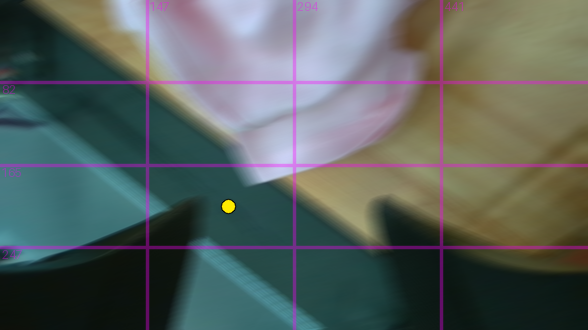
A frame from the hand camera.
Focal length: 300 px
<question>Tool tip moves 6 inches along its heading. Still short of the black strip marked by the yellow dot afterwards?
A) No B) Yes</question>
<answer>A</answer>
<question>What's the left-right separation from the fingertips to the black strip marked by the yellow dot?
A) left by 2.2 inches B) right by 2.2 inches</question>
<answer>A</answer>
